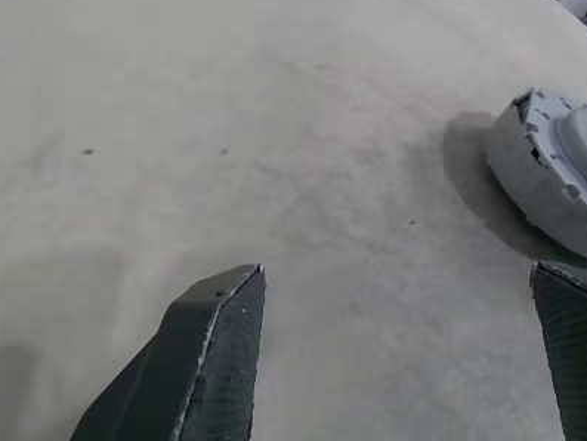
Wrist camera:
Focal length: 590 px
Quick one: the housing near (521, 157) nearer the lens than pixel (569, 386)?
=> No
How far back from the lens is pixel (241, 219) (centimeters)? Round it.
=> The depth is 18 centimeters.
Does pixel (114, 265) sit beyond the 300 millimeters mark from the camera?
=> No
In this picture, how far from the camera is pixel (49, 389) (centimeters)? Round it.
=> Roughly 12 centimeters.
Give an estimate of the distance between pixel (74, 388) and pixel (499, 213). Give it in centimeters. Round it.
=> approx 18 centimeters
